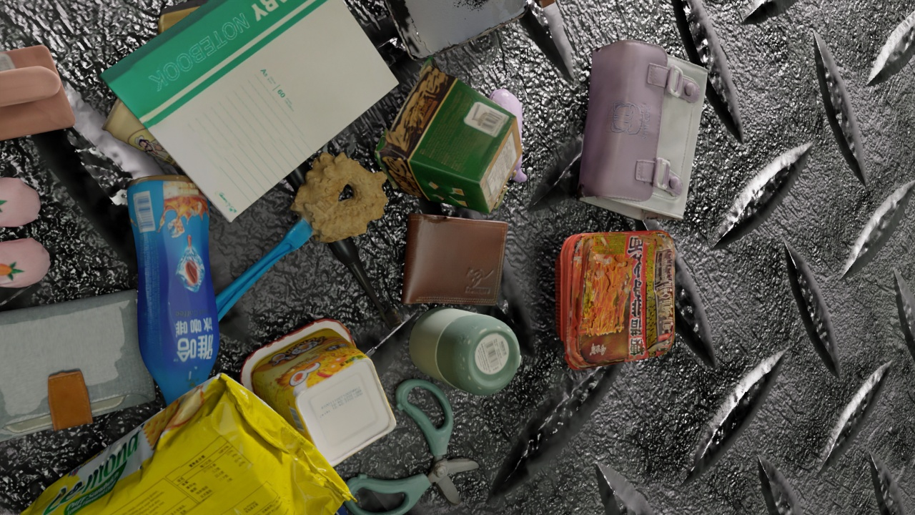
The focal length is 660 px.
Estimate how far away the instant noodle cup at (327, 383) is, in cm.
61.4
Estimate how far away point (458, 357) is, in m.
0.668
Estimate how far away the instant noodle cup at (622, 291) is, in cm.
82.3
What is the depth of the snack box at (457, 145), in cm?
65.5
